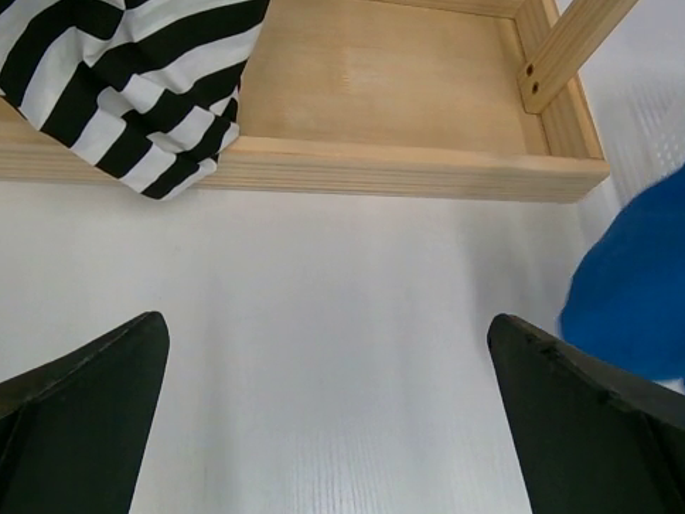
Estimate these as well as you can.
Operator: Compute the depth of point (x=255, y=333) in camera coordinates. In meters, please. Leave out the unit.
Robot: 0.40
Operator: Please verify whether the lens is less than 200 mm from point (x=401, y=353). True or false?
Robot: False.
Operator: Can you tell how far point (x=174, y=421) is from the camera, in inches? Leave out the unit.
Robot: 14
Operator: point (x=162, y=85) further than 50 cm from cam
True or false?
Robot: False.
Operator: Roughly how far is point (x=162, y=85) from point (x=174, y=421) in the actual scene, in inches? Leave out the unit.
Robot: 8
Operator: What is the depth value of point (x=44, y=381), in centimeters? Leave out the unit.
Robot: 10
